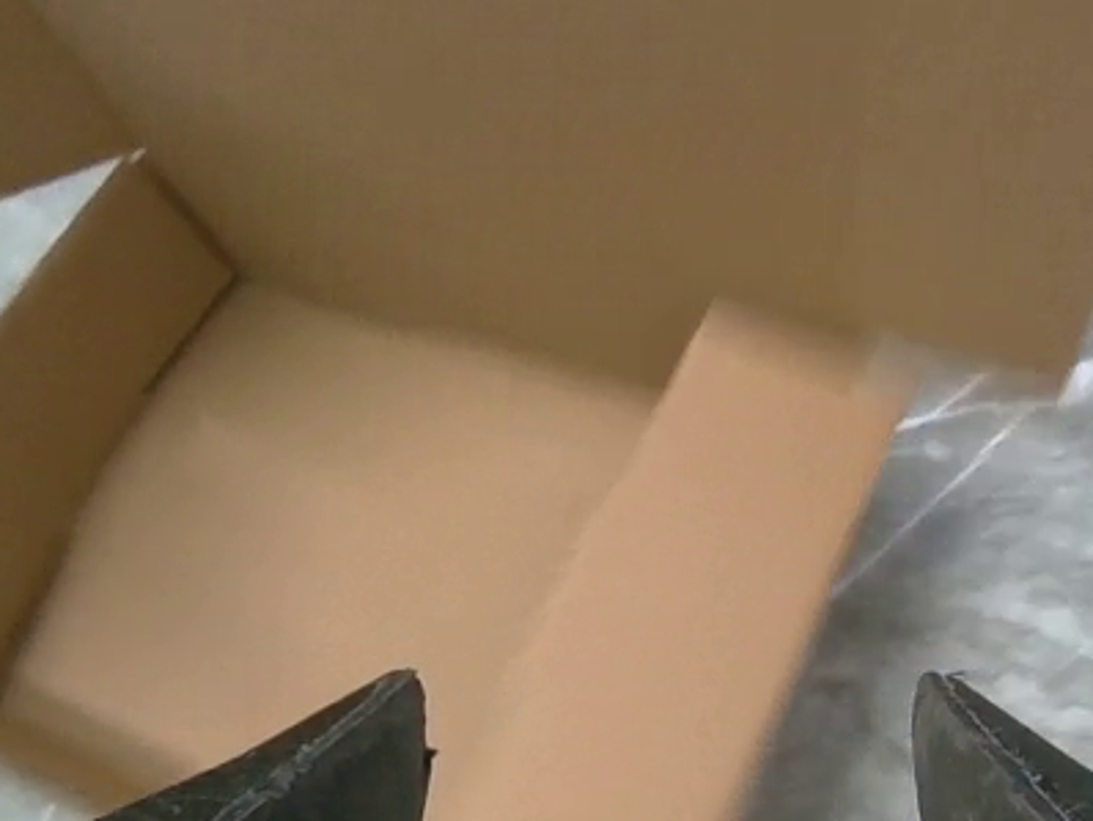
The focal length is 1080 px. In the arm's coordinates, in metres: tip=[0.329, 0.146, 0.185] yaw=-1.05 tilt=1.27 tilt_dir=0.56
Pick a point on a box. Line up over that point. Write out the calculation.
Box: pixel (492, 256)
Spot straight below the gripper: (747, 809)
Error right in the picture ≈ -0.075 m
Error up in the picture ≈ 0.165 m
Picture right, in the arm's axes = (cos(yaw), sin(yaw)) = (cos(-1.05), sin(-1.05)) = (0.498, -0.867)
Picture up, in the arm's axes = (-sin(yaw), cos(yaw)) = (0.867, 0.498)
Move = error right × picture right + error up × picture up = -0.075 × (0.498, -0.867) + 0.165 × (0.867, 0.498) = (0.106, 0.147) m
Goal = tip + move = (0.329, 0.146) + (0.106, 0.147) = (0.435, 0.293) m
Length of the move = √(0.106² + 0.147²) = 0.181 m
Lined up to begin with (within 0.02 m)? 0.181 ≥ 0.02, so no
